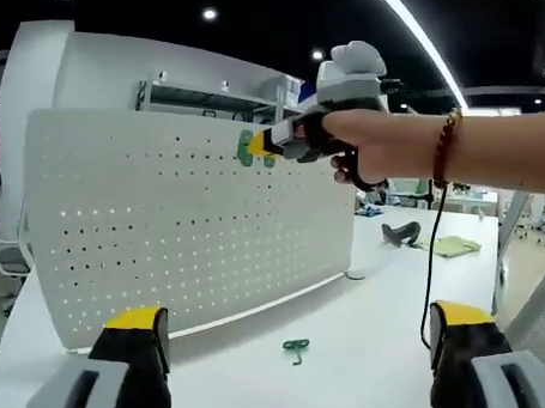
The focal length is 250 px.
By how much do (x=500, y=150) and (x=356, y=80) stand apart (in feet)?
0.490

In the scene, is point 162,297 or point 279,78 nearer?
point 162,297

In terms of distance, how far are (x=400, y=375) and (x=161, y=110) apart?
288.2 centimetres

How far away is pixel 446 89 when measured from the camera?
3.977 meters

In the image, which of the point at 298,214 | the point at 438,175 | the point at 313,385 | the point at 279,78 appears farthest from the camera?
the point at 279,78

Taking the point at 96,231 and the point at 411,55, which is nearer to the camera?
the point at 96,231

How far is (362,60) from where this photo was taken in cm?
21.4

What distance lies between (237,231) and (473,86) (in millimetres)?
5513

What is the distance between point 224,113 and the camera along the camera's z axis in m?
3.017

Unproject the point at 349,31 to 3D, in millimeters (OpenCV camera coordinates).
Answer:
(1001, -2348, 2755)

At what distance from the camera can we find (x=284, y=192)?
50.8 cm

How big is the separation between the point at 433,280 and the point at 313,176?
0.446 metres

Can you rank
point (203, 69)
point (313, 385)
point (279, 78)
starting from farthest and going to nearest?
point (279, 78)
point (203, 69)
point (313, 385)

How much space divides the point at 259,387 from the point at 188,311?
18.3 centimetres

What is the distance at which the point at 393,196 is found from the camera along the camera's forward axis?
2.222 m

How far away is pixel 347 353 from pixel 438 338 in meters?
0.341

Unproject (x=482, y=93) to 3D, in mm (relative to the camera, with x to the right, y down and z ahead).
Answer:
(4102, -2143, 3359)

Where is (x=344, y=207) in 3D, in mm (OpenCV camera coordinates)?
(188, 10, 646)

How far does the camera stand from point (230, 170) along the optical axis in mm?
426

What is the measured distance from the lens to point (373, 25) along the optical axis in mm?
2537

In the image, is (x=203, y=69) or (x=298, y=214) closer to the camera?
(x=298, y=214)

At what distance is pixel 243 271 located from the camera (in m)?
0.466

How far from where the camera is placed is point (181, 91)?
2.137m
